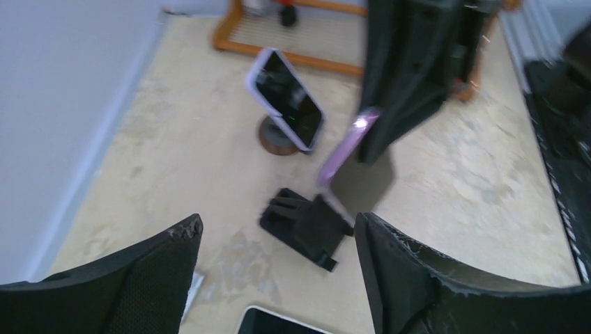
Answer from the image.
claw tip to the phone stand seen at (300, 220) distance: 0.191 metres.
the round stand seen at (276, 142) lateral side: Left.
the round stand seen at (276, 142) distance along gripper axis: 0.277 metres.
